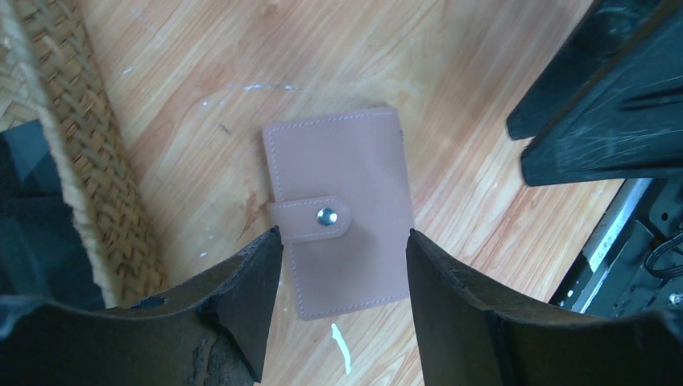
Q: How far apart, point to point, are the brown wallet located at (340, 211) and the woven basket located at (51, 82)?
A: 0.130 meters
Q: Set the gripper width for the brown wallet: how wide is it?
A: 0.075 meters
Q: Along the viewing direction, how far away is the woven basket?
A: 0.128 meters
